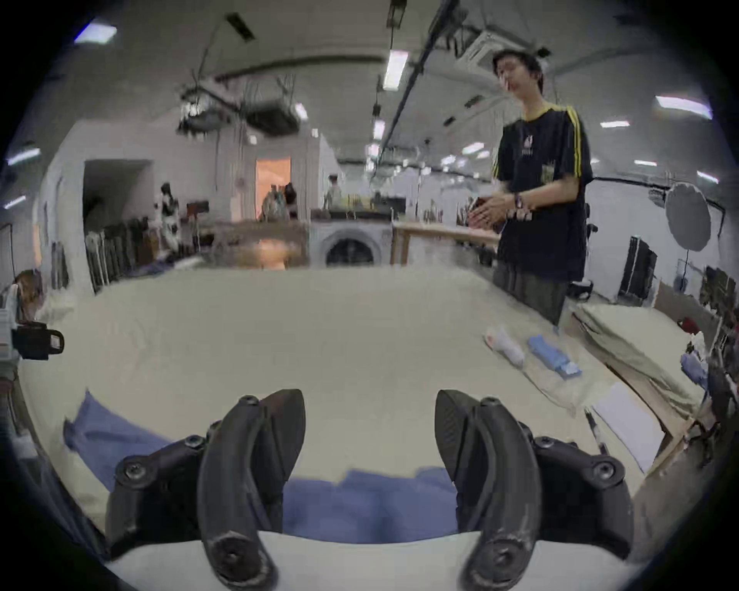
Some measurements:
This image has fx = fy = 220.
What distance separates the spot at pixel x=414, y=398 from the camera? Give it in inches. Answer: 13.1
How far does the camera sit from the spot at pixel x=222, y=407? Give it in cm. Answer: 27.2
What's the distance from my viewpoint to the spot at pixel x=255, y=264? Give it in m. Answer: 1.639
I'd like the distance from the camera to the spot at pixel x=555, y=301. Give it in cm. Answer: 55.5
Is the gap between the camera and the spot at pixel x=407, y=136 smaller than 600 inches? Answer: yes
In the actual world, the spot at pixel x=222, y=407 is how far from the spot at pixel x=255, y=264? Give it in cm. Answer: 159.6
